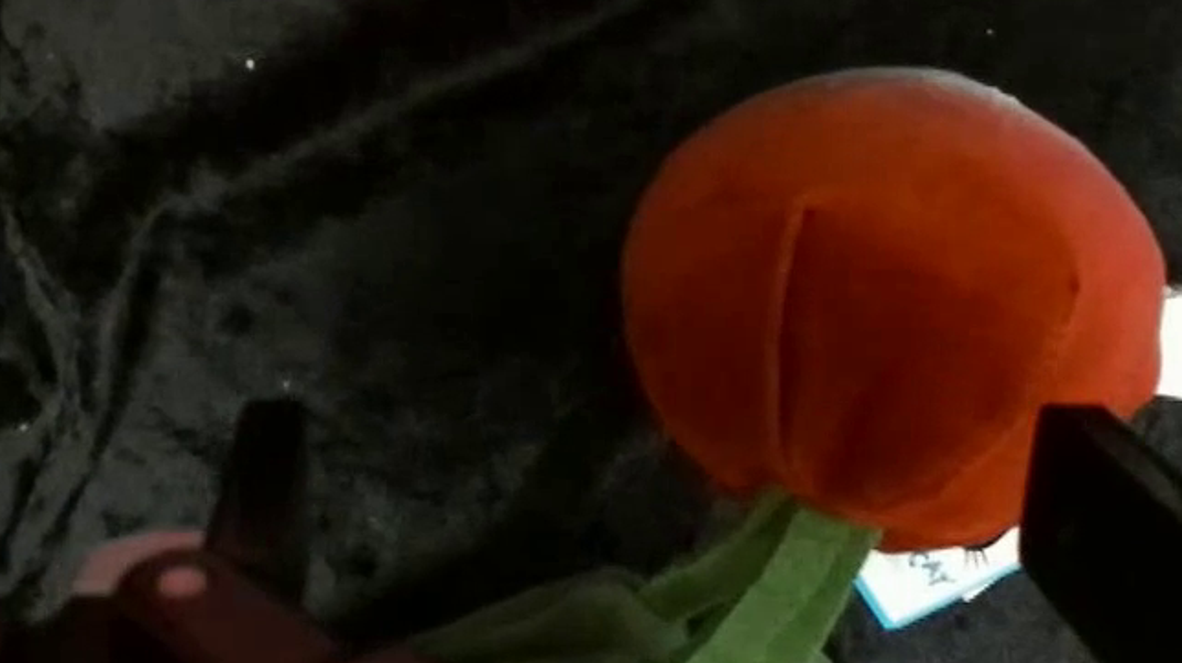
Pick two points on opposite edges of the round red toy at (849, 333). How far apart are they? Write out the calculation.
Physical size ≈ 7.3 cm
Edge pixels: (704, 468), (1064, 134)
Size in the image = √((1064 - 704)² + (468 - 134)²) = 491 px
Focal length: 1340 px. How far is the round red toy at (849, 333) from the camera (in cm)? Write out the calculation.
Distance from the camera = focal length × physical size / size in the image = 1340 × 7.3 / 491 = 19.9 cm
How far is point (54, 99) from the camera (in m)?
0.235
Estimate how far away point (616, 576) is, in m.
0.240
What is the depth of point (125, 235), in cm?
24.1
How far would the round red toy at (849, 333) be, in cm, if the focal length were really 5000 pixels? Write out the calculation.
Distance from the camera = focal length × physical size / size in the image = 5000 × 7.3 / 491 = 74.3 cm
